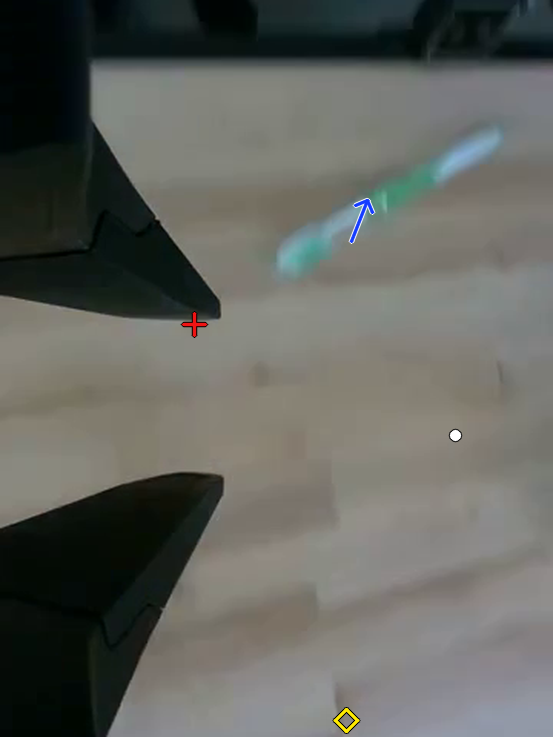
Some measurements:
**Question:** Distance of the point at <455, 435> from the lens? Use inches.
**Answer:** About 12.2 inches from the camera.

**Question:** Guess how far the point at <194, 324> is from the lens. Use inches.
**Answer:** Estimated at 10.9 inches.

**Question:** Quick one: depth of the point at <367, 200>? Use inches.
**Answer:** Its depth is about 11.8 inches.

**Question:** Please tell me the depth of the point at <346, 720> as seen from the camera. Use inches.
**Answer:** About 11.1 inches.

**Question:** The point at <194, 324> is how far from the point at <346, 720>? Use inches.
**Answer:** approx 9.3 inches

